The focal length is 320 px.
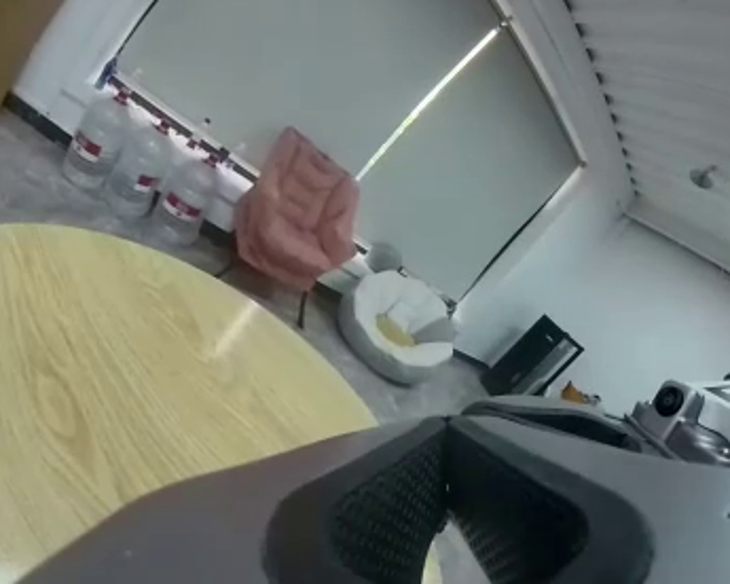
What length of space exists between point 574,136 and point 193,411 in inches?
129.96

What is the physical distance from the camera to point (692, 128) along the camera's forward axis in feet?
4.463

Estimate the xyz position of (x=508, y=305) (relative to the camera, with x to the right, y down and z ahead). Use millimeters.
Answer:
(1493, 164, 3122)

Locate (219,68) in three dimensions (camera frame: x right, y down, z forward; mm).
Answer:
(-912, -1254, 1607)

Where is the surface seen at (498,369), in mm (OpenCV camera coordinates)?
(1306, 804, 2989)

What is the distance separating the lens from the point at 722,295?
1860mm

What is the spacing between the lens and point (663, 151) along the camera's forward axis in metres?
1.823

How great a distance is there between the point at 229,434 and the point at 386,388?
5.890 feet

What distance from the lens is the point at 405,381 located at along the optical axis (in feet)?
6.986

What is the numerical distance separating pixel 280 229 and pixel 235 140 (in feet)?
2.472

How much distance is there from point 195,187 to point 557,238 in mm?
3098

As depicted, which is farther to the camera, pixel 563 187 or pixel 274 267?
pixel 563 187

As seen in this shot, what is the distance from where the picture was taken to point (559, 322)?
119.26 inches

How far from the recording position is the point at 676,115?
4.673ft

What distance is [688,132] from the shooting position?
4.676 ft

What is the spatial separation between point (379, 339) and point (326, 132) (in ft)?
4.558

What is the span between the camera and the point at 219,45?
60.51 inches

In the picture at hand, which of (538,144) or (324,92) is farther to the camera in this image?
(538,144)

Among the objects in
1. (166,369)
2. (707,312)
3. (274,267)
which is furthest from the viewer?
(707,312)

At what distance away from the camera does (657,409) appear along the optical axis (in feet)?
0.403

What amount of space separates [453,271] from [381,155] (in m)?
1.306

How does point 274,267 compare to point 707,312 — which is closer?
point 274,267

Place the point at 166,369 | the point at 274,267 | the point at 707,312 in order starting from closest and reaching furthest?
1. the point at 166,369
2. the point at 274,267
3. the point at 707,312
